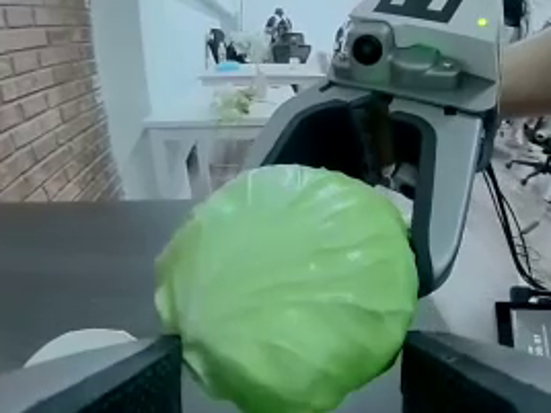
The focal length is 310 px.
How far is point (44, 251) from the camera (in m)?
0.405
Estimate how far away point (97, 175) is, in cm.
106.4
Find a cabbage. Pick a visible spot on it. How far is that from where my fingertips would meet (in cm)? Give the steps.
Where the fingertips would meet: at (323, 331), depth ≈ 11.0 cm
Cabbage: at (286, 284), depth ≈ 7.5 cm
Ahead = object depth − fingertip depth = 7.5 − 11.0 = -3.5 cm
Right of the fingertips ≈ -1.2 cm
Down from the fingertips ≈ -3.0 cm
Total distance = √(ahead² + right² + down²) = √((-3.5)² + (-1.2)² + (-3.0)²) = 4.8 cm
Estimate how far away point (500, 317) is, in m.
0.362
